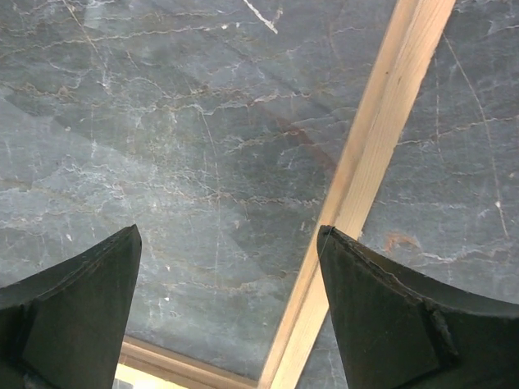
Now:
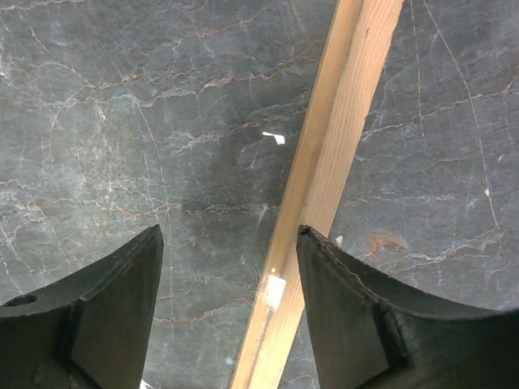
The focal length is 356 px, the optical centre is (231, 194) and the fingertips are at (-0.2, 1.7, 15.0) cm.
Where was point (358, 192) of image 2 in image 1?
[378, 195]
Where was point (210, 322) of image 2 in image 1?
[246, 292]
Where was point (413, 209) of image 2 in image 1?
[427, 214]
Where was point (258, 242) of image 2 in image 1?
[290, 229]
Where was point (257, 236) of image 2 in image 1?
[289, 225]
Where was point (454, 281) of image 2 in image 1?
[463, 282]
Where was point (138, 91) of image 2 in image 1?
[202, 102]
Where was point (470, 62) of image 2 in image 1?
[486, 90]
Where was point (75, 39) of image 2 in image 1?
[158, 61]
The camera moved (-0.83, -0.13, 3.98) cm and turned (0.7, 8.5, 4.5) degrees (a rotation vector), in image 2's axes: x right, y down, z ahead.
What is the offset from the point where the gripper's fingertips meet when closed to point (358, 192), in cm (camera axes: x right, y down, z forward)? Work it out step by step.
Match in image 1: (378, 195)
Lens distortion: small
Without the rotation = (378, 195) rotated by (-0.7, -8.5, -4.5) degrees = (319, 190)
Disparity in x = 319 − 358 = -39 px
Pixels from centre = 319 − 231 = 88 px
Depth = (focal length × move right − pixels from centre × move ahead) ÷ disparity = (356 × (-0.83) − 88 × 3.98) ÷ (-39) = (-295.48 − 350.24) ÷ (-39) = -645.72 ÷ (-39) = 16.6 cm
Right of the camera = (x − centre x) × depth ÷ focal length = (358 − 231) × 16.6 ÷ 356 = 5.9 cm
Down from the camera = (y − centre y) × depth ÷ focal length = (192 − 194) × 16.6 ÷ 356 = -0.1 cm
From the fingertips = (right, down, depth) − fingertips = (5.9, -0.1, 16.6) − (-0.2, 1.7, 15.0) = (6.1, -1.8, 1.6) cm
Between the fingers? no
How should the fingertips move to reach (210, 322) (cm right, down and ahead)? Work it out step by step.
Match in image 1: (246, 292)
Lens distortion: small
Without the rotation = (246, 292) rotated by (-0.7, -8.5, -4.5) degrees = (201, 298)
Disparity in y = 298 − 322 = -24 px
Pixels from centre = 298 − 194 = 104 px
Depth = (focal length × move down − pixels from centre × move ahead) ÷ disparity = (356 × (-0.13) − 104 × 3.98) ÷ (-24) = (-46.28 − 413.92) ÷ (-24) = -460.2 ÷ (-24) = 19.2 cm
Right of the camera = (x − centre x) × depth ÷ focal length = (210 − 231) × 19.2 ÷ 356 = -1.1 cm
Down from the camera = (y − centre y) × depth ÷ focal length = (322 − 194) × 19.2 ÷ 356 = 6.9 cm
From the fingertips = (right, down, depth) − fingertips = (-1.1, 6.9, 19.2) − (-0.2, 1.7, 15.0) = (-0.9, 5.2, 4.2) cm
Between the fingers? no
